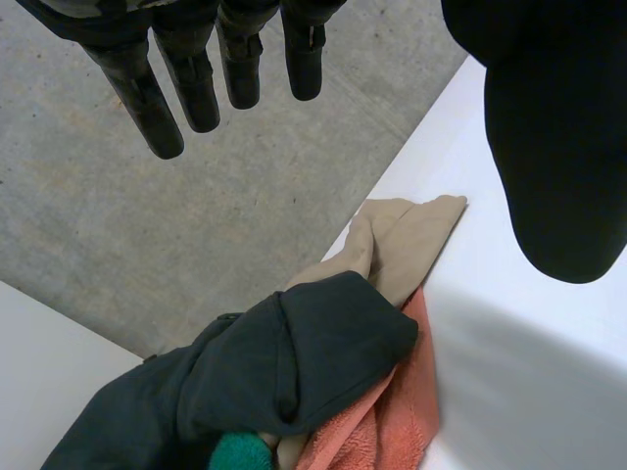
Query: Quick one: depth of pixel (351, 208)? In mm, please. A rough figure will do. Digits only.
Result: 678
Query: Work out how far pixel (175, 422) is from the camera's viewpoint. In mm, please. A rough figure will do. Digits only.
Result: 290
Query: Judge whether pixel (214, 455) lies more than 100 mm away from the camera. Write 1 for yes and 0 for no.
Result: 1
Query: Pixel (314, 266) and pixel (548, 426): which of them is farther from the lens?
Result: pixel (314, 266)
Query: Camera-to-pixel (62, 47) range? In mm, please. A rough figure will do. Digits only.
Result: 548
